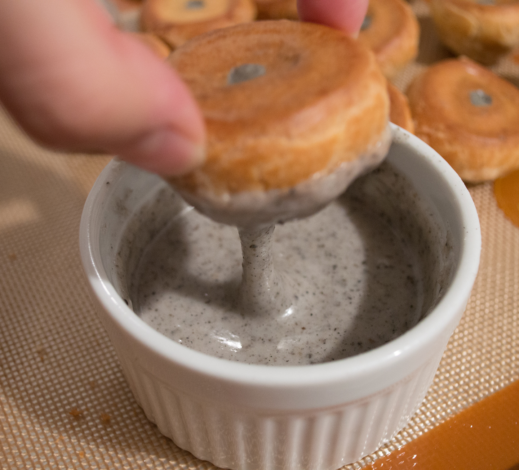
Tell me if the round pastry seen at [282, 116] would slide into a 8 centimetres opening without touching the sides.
Yep
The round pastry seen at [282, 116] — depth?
About 13.5 centimetres
